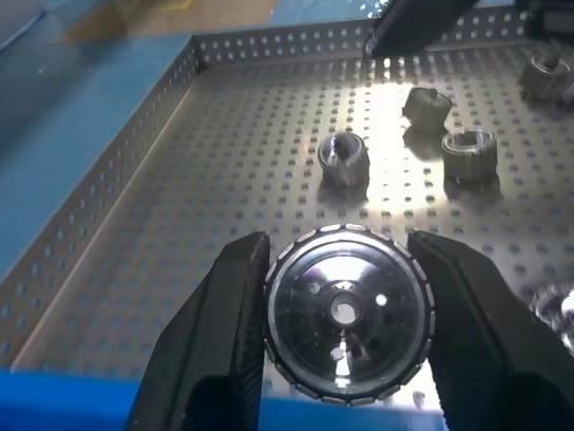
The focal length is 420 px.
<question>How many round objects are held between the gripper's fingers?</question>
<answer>There is one round object between the fingers.</answer>
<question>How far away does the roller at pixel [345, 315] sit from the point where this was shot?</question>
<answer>Roughly 3.5 inches.</answer>
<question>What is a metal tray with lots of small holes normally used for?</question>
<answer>It is normally used for holding parts while letting liquid or air pass through.</answer>
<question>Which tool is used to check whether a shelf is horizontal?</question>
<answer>A spirit level</answer>
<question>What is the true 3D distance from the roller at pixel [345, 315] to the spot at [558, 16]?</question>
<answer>I'd say 6.3 inches.</answer>
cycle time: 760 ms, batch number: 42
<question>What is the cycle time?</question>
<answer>The cycle time is 760 ms.</answer>
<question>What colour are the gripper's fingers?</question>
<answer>Black</answer>
